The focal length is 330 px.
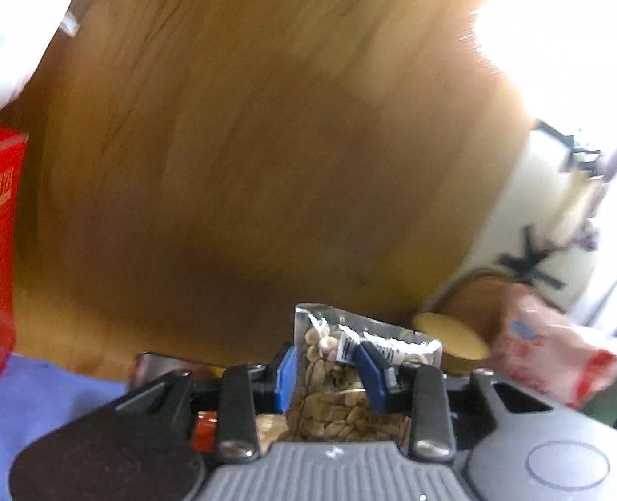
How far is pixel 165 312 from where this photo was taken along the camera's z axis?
27.6cm

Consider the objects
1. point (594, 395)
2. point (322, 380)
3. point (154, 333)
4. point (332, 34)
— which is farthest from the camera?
point (594, 395)

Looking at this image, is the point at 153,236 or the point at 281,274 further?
the point at 281,274

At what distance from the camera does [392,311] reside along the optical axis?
13.48 inches

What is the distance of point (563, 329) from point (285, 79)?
0.429m

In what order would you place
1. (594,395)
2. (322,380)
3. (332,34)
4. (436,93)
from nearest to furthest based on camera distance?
(322,380) < (332,34) < (436,93) < (594,395)

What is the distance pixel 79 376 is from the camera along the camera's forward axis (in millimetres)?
225

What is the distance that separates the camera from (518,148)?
0.916 feet

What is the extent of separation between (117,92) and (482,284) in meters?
0.417

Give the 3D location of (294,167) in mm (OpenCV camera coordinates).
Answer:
(-11, -61, 239)

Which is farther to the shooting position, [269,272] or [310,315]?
[269,272]

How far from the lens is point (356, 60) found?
0.675 feet

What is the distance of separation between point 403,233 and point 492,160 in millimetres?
116

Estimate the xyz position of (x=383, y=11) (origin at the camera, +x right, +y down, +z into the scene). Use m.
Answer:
(0.050, -0.175, 0.190)

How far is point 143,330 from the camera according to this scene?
0.906 feet

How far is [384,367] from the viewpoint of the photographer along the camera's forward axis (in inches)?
4.30

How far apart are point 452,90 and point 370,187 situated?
110mm

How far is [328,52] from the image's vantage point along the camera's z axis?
200mm

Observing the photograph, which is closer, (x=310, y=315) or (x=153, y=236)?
(x=310, y=315)

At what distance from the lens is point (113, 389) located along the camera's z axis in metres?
0.235

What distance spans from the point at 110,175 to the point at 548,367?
1.674ft

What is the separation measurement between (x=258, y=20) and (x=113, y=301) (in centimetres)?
25.1

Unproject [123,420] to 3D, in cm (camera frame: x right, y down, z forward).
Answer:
(-4.5, 3.9, 6.1)
